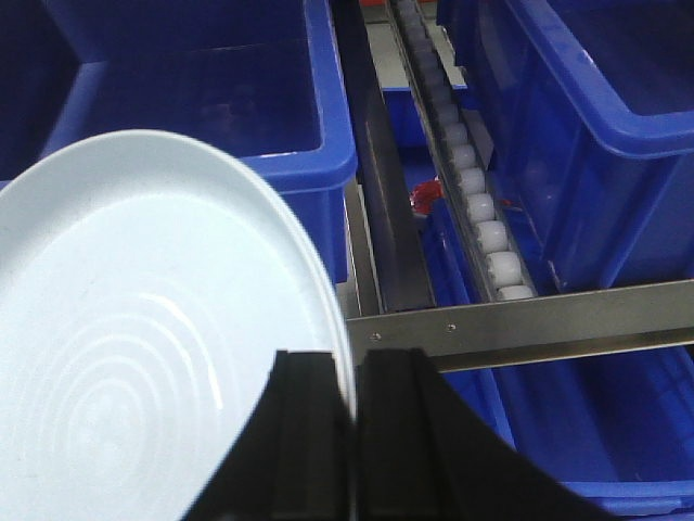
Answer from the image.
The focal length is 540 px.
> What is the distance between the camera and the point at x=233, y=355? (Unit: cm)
14.5cm
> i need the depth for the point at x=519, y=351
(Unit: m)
0.445m
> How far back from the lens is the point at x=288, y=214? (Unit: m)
0.125m
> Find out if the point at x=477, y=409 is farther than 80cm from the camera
Nope
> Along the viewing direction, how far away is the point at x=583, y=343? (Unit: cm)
44.7cm
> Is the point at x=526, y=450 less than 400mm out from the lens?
Nope
